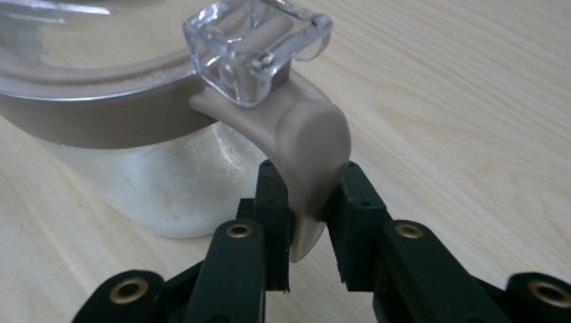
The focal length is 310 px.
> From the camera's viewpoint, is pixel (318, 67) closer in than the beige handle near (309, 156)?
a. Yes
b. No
b
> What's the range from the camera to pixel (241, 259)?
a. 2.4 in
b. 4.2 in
a
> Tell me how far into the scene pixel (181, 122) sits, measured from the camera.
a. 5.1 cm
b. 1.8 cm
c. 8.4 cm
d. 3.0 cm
c
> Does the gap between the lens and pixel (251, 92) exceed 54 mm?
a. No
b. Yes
b
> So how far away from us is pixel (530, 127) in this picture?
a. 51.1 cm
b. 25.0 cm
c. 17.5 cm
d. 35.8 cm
c
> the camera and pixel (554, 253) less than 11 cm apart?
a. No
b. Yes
a
